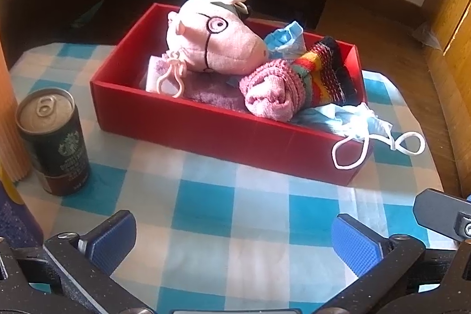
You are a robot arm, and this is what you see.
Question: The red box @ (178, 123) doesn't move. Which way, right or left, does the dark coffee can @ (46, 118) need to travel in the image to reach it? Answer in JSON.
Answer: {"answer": "right"}

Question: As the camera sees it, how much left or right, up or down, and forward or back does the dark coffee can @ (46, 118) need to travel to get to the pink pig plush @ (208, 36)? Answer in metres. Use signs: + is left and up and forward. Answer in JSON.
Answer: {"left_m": -0.127, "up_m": 0.079, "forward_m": 0.065}

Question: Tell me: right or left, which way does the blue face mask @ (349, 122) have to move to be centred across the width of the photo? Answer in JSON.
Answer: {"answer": "left"}

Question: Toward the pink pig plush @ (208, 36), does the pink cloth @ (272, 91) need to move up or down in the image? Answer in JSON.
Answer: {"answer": "up"}

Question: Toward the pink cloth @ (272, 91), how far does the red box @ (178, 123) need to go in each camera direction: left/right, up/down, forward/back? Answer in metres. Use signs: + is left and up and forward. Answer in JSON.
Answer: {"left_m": -0.088, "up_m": 0.026, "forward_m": -0.036}

